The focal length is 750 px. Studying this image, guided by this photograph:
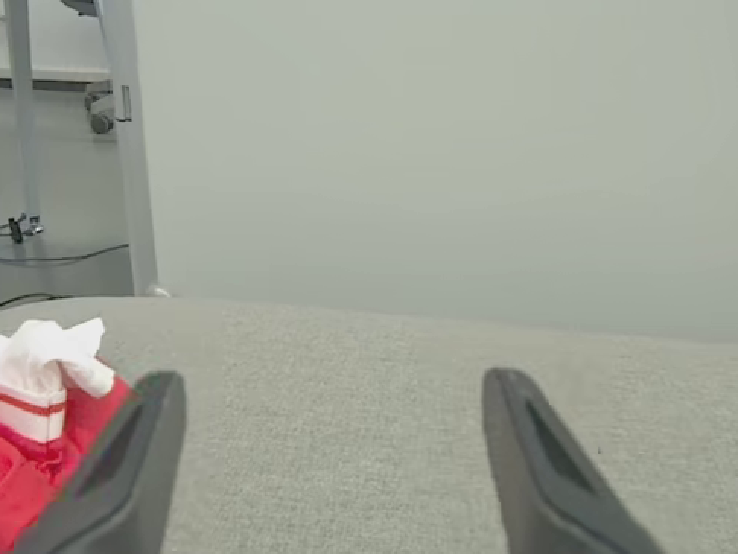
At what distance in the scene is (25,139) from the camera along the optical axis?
1.554 m

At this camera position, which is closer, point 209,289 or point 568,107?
point 568,107

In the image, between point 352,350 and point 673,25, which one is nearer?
point 352,350

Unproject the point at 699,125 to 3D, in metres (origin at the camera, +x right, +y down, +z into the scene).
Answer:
(0.274, -0.125, 0.655)

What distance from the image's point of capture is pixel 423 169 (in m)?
0.705

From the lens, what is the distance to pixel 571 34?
642 mm

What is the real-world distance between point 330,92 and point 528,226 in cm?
22.0

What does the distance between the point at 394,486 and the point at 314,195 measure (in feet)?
1.475

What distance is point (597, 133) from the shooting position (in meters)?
0.671

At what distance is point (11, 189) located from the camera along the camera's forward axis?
6.172ft

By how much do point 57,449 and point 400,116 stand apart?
481 millimetres

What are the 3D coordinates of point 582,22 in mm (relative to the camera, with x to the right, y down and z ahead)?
(171, -206, 637)

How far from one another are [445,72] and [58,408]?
48.1 centimetres

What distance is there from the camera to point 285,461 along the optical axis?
0.337 m

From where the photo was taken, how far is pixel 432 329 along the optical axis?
0.485m

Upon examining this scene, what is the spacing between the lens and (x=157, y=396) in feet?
0.317

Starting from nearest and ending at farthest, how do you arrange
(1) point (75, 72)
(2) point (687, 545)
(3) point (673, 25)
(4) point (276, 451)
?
(2) point (687, 545)
(4) point (276, 451)
(3) point (673, 25)
(1) point (75, 72)

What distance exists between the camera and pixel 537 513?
0.272ft

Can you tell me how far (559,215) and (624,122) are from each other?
0.313 feet

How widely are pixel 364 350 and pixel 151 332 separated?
13.8 cm

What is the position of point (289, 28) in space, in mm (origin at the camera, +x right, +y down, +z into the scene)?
(-72, -220, 673)

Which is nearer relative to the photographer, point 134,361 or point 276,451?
point 276,451

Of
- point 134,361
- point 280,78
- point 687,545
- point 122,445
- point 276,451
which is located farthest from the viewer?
point 280,78
